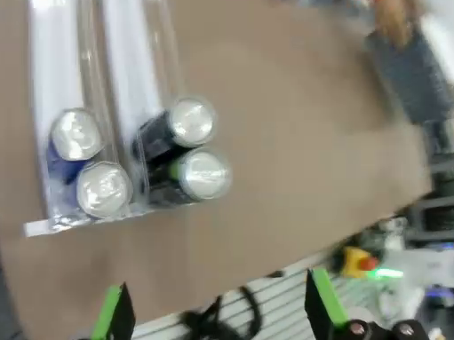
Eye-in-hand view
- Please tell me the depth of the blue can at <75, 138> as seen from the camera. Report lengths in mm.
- 270 mm
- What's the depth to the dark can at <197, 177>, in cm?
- 32.5 cm
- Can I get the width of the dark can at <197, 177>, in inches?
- 1.9 in
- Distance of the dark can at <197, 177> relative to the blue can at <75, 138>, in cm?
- 12.6 cm
